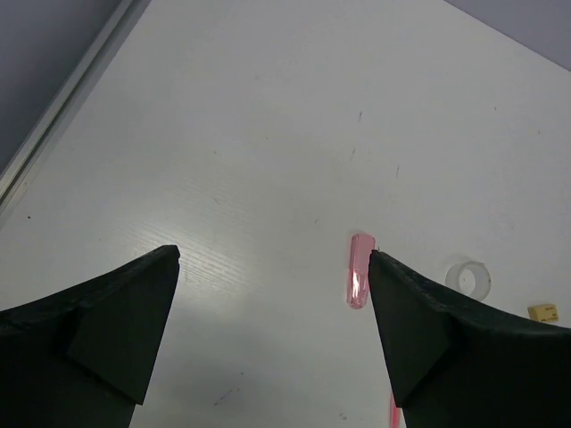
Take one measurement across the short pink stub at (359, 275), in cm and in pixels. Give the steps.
Physical size ≈ 8.5 cm
Edges: (357, 309), (363, 234)
Size in the image = √((363 − 357)² + (309 − 234)²) = 75 px
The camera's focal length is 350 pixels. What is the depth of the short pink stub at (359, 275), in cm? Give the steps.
Depth = focal length × physical size ÷ size in the image = 350 × 8.5 ÷ 75 = 39.7 cm
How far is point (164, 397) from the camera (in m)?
0.333
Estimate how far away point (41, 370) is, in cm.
6.7
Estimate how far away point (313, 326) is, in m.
0.381
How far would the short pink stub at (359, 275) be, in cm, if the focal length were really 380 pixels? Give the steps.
Depth = focal length × physical size ÷ size in the image = 380 × 8.5 ÷ 75 = 43.1 cm
